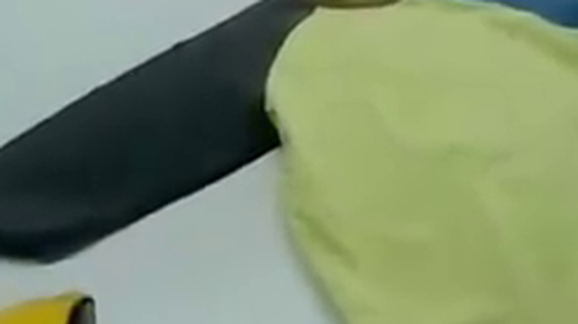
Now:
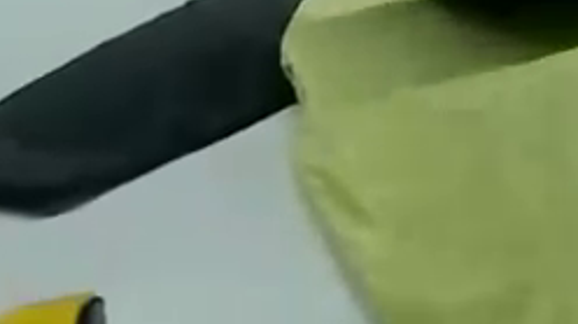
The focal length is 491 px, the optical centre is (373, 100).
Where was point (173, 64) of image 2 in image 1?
[163, 108]
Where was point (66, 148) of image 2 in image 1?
[64, 194]
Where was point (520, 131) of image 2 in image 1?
[500, 162]
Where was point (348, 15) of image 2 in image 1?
[331, 53]
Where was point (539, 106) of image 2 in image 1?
[519, 135]
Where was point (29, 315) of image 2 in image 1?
on the gripper
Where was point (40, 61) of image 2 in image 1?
[35, 108]
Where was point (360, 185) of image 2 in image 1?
[343, 223]
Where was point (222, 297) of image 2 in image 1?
out of view
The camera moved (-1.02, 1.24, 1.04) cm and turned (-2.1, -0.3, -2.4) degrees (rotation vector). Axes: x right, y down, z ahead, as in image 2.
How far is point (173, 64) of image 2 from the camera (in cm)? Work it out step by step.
Match in image 1: (163, 108)
Lens distortion: too large to triangulate
Estimated depth ~ 30.9 cm
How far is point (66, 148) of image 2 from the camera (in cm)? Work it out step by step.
Match in image 1: (64, 194)
Lens distortion: too large to triangulate
Estimated depth ~ 23.9 cm
